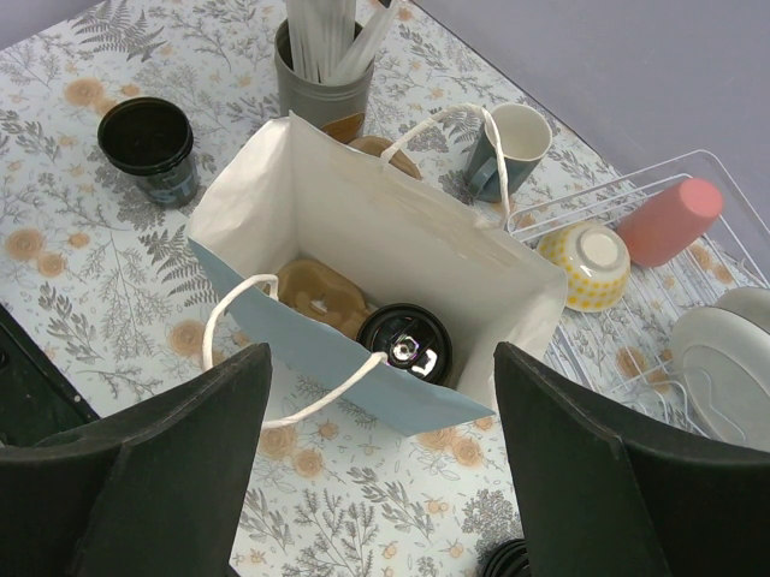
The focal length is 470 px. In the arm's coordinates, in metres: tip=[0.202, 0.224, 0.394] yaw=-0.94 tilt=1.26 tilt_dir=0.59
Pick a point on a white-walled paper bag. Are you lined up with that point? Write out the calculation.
White-walled paper bag: pixel (297, 195)
Going straight down, the gripper lands at: (336, 447)
Offset right in the image ≈ -0.047 m
Offset up in the image ≈ 0.187 m
Image right, in the arm's axes = (cos(yaw), sin(yaw)) = (cos(-0.94), sin(-0.94)) = (0.590, -0.808)
Image up, in the arm's axes = (-sin(yaw), cos(yaw)) = (0.808, 0.590)
Move = offset right × image right + offset up × image up = -0.047 × (0.590, -0.808) + 0.187 × (0.808, 0.590) = (0.123, 0.148) m
Target = tip + move = (0.202, 0.224) + (0.123, 0.148) = (0.325, 0.372) m
Distance to move = √(0.123² + 0.148²) = 0.192 m
Lined up (within 0.02 m)? 0.192 ≥ 0.02, so no
